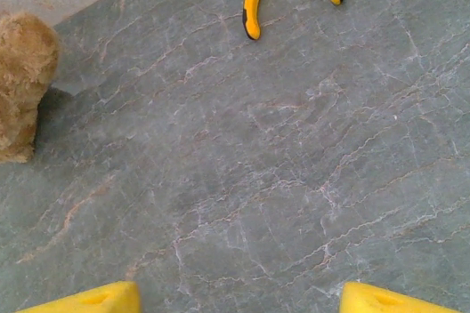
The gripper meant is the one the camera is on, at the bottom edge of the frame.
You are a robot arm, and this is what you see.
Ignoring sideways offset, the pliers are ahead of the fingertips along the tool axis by 0.27 meters.
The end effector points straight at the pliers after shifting 0.01 meters right and 0.06 meters up.
